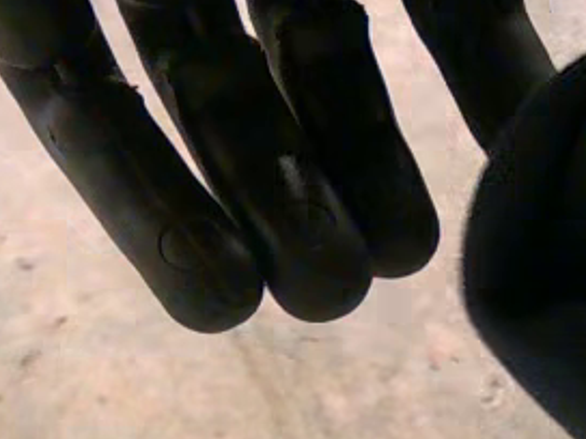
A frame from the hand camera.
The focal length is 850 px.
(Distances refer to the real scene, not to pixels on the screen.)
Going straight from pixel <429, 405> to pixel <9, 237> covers 40 centimetres.
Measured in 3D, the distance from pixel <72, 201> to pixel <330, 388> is 29 centimetres.
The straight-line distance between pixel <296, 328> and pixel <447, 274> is 16 centimetres.
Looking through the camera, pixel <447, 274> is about 81 centimetres away.
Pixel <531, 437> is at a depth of 73 centimetres.
